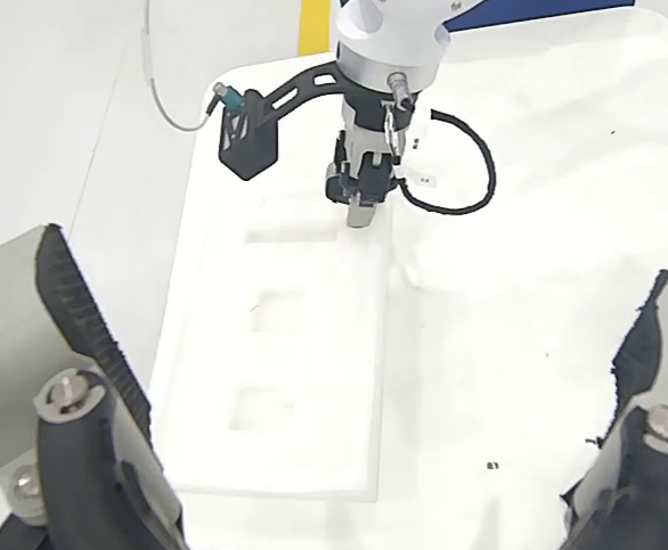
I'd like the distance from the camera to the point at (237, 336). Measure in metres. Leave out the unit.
0.509
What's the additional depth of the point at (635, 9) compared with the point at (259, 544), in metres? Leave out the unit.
0.188
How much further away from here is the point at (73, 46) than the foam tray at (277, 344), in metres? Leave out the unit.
1.427
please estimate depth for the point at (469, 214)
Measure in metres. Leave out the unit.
0.550
